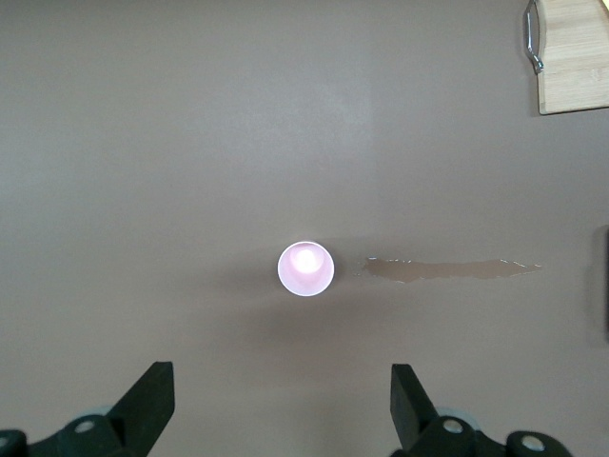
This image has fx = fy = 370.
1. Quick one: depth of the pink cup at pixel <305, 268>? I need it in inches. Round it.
23 inches
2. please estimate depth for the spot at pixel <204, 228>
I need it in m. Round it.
0.58 meters
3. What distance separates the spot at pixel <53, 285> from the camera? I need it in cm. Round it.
59 centimeters
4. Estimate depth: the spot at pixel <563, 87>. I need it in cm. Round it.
54 centimeters
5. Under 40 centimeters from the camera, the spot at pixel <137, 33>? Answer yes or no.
No
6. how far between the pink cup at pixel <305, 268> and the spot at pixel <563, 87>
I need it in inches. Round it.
19 inches
